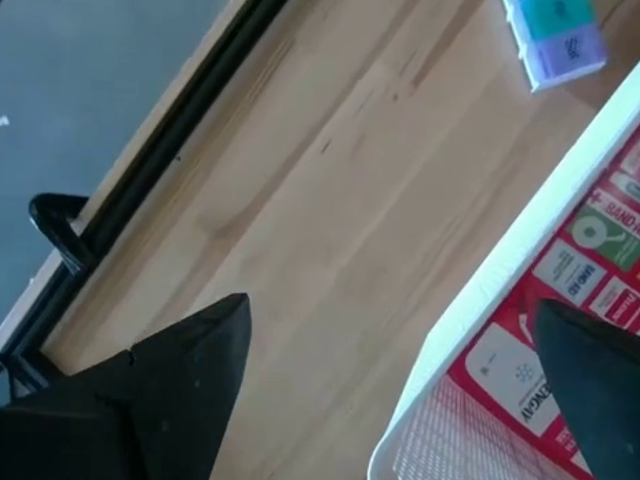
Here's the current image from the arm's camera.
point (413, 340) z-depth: 14.4 in
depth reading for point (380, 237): 14.7 in
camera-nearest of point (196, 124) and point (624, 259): Point (624, 259)
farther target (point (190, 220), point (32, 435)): Point (190, 220)
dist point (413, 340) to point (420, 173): 5.5 in
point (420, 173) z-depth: 14.4 in
